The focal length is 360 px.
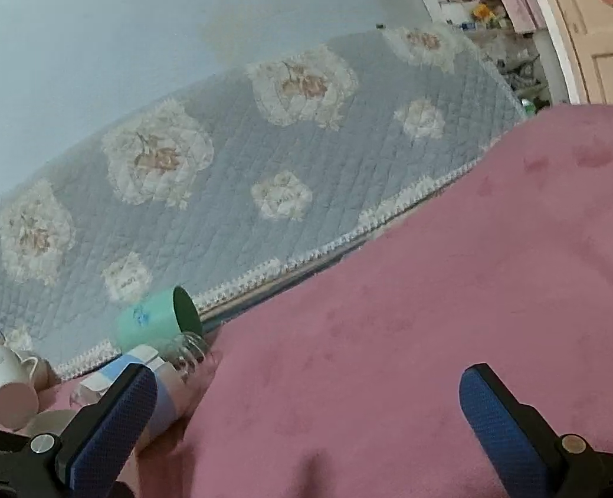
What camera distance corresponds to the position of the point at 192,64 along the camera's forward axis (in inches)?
25.45

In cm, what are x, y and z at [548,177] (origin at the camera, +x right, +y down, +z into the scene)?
(27.5, -8.3, 34.0)

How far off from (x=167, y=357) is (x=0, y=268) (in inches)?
21.48

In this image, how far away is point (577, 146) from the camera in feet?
1.121

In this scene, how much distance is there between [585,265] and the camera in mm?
210

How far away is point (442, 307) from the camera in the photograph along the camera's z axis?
266mm

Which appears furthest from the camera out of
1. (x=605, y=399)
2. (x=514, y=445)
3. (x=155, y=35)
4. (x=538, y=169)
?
(x=155, y=35)

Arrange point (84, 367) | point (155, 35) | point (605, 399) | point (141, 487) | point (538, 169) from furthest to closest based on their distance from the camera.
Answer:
point (155, 35), point (84, 367), point (538, 169), point (141, 487), point (605, 399)

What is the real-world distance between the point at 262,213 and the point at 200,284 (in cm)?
15.1

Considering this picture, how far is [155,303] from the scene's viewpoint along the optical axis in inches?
15.36

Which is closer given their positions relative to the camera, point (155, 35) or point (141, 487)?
point (141, 487)

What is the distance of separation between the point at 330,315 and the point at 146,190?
413 mm

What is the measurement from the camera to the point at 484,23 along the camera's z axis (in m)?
2.188

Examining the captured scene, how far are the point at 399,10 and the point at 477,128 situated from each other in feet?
1.192

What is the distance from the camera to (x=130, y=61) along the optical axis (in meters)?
0.615

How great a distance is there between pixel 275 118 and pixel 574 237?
50.3 cm

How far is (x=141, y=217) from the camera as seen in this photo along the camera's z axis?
22.49 inches

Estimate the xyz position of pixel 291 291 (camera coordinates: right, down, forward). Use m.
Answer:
(-0.019, 0.055, 0.463)

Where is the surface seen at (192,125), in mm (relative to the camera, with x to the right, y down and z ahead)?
(-199, -215, 586)

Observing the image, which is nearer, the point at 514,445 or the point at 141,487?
the point at 514,445

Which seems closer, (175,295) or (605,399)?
(605,399)

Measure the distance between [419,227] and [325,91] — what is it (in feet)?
1.052

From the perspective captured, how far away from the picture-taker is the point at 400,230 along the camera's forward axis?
1.635 feet
